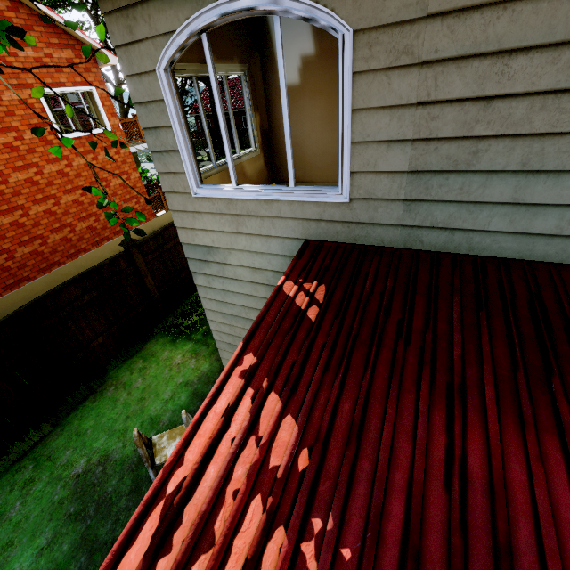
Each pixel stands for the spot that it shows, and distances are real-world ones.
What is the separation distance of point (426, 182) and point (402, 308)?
1130 mm

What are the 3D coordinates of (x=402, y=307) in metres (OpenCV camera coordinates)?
(0.97, 0.19, 2.36)

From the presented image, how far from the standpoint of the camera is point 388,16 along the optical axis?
6.56ft

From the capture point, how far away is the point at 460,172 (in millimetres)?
2344

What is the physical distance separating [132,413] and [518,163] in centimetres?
703

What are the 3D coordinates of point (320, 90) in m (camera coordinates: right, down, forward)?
(0.62, -3.44, 5.04)

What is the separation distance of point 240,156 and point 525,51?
13.3ft

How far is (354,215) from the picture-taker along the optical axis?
2.91 meters

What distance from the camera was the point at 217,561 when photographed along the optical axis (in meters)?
1.37

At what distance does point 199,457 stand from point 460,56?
3.14 metres

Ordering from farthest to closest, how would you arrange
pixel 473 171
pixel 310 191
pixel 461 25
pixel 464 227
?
1. pixel 310 191
2. pixel 464 227
3. pixel 473 171
4. pixel 461 25

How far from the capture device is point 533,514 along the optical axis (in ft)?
4.35

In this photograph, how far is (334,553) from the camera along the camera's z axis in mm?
1338

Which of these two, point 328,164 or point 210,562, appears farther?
point 328,164

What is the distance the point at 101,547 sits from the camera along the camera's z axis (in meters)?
4.06

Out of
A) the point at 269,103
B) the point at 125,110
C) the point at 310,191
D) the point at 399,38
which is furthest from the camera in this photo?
the point at 125,110

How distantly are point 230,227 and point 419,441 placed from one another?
3.01 meters

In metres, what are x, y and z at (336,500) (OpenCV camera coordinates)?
(0.26, 1.11, 1.46)

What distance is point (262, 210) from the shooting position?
333 centimetres

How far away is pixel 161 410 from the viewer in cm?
579

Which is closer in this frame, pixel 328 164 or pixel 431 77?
pixel 431 77

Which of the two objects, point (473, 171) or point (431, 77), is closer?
point (431, 77)

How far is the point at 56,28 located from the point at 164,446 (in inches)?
503
